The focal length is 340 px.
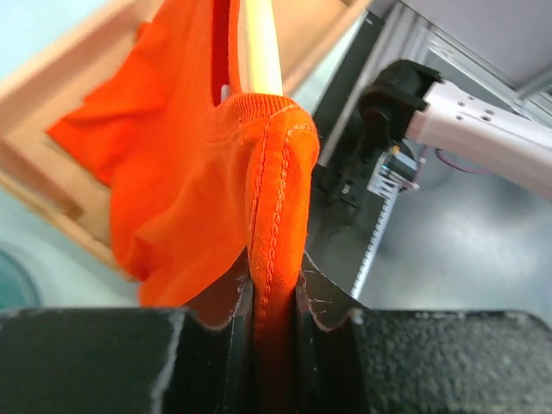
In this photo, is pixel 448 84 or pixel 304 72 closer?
pixel 448 84

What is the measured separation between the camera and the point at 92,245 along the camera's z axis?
1.115 feet

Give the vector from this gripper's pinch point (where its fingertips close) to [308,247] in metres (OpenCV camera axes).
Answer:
(0.041, 0.033, 0.304)

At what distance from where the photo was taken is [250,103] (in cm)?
11.8

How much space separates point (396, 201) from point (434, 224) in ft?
0.239

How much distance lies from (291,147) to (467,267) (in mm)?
514

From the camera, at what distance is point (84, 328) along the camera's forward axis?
0.033 meters

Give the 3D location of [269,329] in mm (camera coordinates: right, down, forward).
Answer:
(-3, 34, 94)

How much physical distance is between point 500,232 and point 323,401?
1.992 feet

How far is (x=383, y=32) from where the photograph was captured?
1.919 feet

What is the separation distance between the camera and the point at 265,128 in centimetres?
10.6

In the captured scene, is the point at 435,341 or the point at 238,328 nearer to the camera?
the point at 435,341

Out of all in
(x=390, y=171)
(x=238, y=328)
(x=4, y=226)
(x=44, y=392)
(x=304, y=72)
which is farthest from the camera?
(x=390, y=171)

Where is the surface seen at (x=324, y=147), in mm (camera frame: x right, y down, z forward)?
(68, -91, 499)

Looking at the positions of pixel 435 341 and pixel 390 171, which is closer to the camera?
pixel 435 341

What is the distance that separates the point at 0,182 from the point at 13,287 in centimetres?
11.2

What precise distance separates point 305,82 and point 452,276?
0.371 meters

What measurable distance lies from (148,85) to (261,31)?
0.286 meters

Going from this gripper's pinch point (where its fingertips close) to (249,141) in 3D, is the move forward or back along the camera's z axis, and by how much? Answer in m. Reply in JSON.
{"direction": "back", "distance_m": 0.040}

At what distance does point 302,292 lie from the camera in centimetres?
9.0

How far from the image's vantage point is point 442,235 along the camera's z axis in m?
0.518

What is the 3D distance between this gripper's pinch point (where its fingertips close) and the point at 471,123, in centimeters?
30.9

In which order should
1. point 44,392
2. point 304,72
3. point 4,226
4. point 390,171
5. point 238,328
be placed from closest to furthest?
1. point 44,392
2. point 238,328
3. point 4,226
4. point 304,72
5. point 390,171

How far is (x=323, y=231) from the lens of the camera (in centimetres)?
46.4

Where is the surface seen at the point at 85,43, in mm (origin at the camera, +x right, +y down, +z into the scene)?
(-230, -198, 397)

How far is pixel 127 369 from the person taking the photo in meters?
0.031

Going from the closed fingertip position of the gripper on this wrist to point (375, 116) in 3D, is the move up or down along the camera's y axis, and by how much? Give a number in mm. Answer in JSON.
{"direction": "up", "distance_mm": 128}
